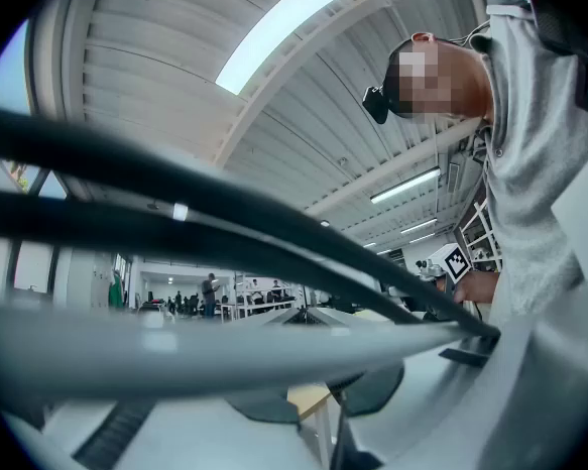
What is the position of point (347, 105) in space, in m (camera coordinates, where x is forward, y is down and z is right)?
(1.246, -1.355, 0.547)

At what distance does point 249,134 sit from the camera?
149.0cm

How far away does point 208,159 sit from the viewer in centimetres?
168.4

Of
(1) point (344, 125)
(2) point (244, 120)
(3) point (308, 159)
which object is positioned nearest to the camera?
(2) point (244, 120)

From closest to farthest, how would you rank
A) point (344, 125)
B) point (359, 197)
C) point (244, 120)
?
point (244, 120) → point (344, 125) → point (359, 197)

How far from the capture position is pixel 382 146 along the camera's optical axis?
1.757 metres

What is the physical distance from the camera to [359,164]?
6.841 ft

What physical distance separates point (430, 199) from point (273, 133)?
13.178 feet

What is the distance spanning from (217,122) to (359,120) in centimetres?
155.3

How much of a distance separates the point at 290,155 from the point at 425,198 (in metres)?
3.592

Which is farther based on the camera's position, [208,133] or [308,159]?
[308,159]

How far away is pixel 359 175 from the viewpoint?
232.8cm

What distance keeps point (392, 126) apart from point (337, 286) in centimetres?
228.4

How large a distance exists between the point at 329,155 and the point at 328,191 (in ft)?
2.669

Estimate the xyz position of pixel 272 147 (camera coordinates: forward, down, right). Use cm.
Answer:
(170.5, -106.8, -26.4)

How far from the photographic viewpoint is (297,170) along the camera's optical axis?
2.116 meters

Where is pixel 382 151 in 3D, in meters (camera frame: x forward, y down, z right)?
(1.844, -1.209, 1.276)

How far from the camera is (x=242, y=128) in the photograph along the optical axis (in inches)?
48.60

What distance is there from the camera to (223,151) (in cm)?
143.9

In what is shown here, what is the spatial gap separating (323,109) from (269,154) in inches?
32.90

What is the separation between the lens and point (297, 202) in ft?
9.440

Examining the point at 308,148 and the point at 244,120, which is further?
the point at 308,148
